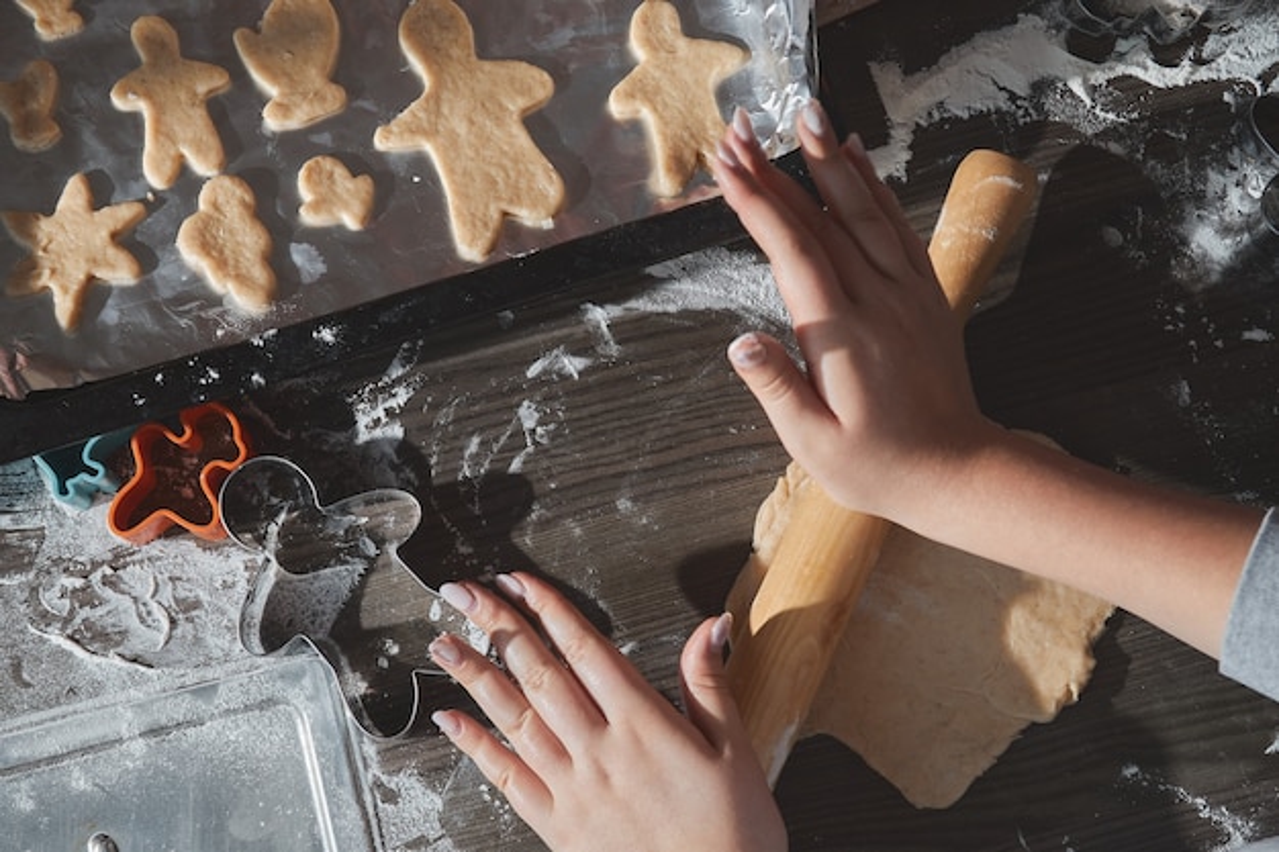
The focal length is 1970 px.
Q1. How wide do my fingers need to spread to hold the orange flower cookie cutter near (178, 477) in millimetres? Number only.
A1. 60

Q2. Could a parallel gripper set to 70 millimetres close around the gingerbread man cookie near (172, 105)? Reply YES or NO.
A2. YES.

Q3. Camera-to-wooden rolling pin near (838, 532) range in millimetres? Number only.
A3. 857

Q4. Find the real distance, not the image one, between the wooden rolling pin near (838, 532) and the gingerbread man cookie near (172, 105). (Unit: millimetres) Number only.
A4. 362

